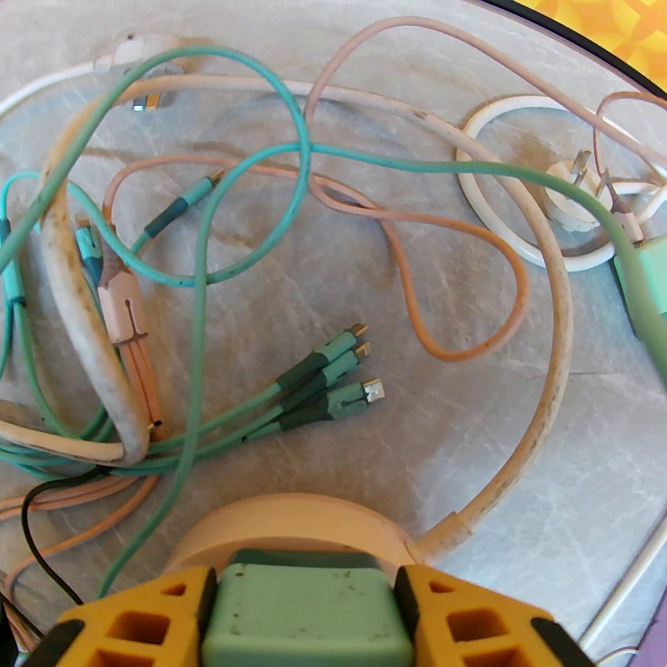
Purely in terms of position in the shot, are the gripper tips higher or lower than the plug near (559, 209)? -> Lower
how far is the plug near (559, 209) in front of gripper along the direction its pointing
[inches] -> 3.9 in
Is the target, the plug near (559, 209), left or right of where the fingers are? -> Right
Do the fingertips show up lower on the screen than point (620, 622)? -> No
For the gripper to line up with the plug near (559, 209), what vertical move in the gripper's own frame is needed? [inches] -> 2.8 in up
